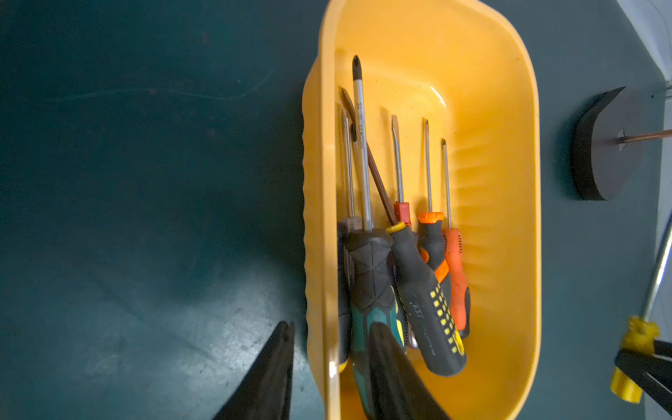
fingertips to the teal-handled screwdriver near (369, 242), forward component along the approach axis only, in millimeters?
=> 49
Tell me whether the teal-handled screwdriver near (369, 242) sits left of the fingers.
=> no
